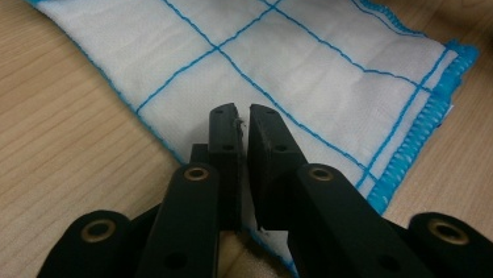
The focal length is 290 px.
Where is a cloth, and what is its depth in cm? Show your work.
Location: (203, 34)
Endpoints: (34, 6), (446, 110)
Apparent span = sqrt((446 - 34)**2 + (110 - 6)**2) = 425 px
Actual span ~ 19.4 cm
Depth = focal length * actual span / apparent span = 290 * 19.4 / 425 = 13.2 cm
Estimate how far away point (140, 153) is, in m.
0.11
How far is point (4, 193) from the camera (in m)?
0.10
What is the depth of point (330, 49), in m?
0.15
